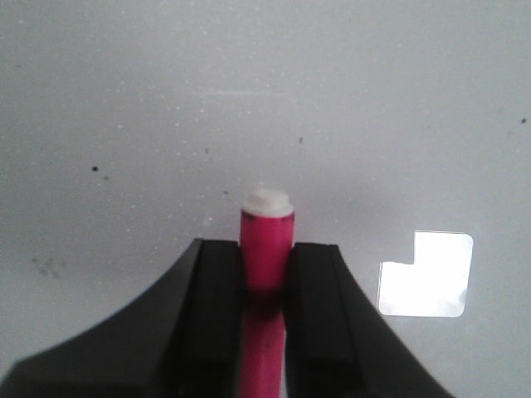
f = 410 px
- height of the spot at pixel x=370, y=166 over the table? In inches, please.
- Its height is 0.0 in.
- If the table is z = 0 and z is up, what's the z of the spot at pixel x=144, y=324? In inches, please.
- Its height is 2.3 in.
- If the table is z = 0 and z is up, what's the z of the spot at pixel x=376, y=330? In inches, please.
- It's 2.1 in up.
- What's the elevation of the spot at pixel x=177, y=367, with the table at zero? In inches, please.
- It's 2.4 in up.
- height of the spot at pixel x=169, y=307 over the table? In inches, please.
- Its height is 2.0 in.
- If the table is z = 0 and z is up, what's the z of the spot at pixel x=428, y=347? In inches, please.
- Its height is 0.0 in.
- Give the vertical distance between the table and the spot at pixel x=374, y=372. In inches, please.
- Its height is 2.5 in.
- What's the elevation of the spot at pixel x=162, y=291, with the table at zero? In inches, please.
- It's 1.8 in up.
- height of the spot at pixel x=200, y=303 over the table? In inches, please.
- It's 1.8 in up.
